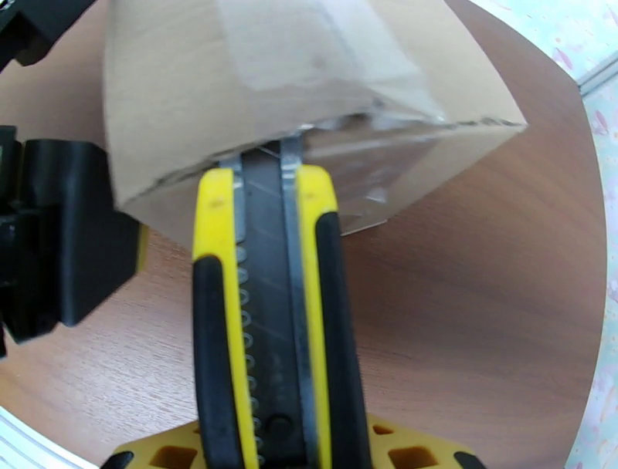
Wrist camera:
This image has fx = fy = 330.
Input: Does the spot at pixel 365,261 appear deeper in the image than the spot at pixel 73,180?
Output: Yes.
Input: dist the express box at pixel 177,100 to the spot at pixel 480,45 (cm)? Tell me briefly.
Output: About 43.6 centimetres.
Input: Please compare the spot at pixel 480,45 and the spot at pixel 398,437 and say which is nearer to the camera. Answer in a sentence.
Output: The spot at pixel 398,437 is the nearer one.
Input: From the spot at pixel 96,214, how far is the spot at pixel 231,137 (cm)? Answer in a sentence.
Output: It's about 5.4 centimetres.
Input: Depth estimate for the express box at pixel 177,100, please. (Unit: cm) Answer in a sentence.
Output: I'd estimate 6.9 centimetres.
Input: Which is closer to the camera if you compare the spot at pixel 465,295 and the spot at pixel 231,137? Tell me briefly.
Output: The spot at pixel 231,137.
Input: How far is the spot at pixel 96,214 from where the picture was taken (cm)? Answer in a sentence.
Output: That's 8.8 centimetres.
